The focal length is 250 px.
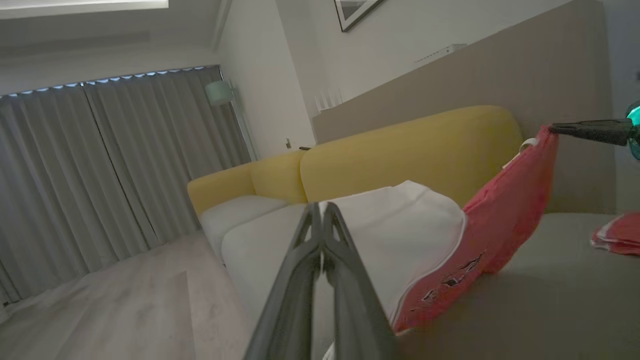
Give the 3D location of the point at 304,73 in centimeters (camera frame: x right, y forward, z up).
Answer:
(-11.9, 184.1, 88.6)

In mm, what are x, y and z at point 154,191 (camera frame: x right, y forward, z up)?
(-2067, 2999, -11)

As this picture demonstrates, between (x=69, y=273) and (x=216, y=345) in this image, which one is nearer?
(x=216, y=345)

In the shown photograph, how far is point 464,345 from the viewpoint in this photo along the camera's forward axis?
33.7 centimetres

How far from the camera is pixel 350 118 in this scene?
4.872ft

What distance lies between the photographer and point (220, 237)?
4.947ft

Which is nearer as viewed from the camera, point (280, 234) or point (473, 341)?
point (473, 341)

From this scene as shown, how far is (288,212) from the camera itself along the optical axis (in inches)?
54.50

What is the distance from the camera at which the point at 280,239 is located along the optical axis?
996mm

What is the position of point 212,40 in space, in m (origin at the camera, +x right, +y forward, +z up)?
(-1.398, 3.121, 1.962)

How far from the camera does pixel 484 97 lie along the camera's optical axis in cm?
85.1

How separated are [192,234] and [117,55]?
2.294 meters

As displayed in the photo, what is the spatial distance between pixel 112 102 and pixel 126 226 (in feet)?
4.846

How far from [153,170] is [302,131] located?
2.177 meters

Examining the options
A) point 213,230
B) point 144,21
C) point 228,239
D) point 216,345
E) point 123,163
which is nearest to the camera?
point 216,345

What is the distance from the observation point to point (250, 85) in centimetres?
264.4

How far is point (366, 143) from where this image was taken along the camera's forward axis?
1.048 metres

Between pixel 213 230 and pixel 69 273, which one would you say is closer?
pixel 213 230

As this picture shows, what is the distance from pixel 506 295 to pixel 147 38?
377.8 centimetres

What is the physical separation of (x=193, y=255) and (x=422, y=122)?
2.256 metres

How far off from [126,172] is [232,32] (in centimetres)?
205.3

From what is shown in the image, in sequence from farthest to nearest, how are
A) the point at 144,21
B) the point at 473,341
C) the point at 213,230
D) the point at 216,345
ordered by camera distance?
the point at 144,21 > the point at 213,230 > the point at 216,345 > the point at 473,341

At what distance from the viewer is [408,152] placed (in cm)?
83.8
